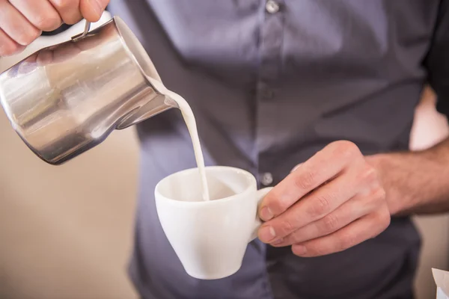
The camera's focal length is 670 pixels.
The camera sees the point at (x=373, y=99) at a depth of 61.3 cm.
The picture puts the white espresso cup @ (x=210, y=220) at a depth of 45.2 cm.
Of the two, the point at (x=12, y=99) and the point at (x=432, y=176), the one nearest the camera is the point at (x=12, y=99).
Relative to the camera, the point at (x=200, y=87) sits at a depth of 61.5 cm.
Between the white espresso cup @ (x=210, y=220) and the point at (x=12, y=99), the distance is 15.7 cm.
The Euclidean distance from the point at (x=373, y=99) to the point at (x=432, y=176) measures 8.9 cm.
